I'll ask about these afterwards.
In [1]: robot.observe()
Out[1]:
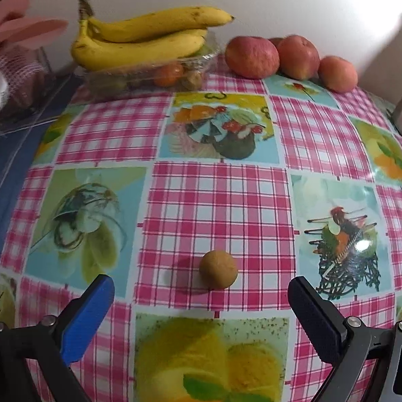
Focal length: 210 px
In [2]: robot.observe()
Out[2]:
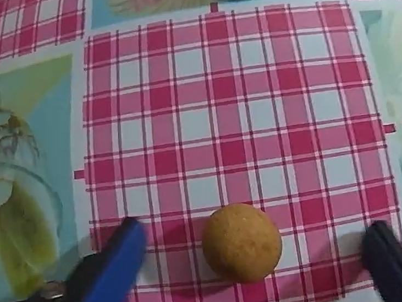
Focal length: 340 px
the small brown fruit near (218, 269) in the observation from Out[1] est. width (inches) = 1.0
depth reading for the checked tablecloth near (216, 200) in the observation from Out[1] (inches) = 6.7
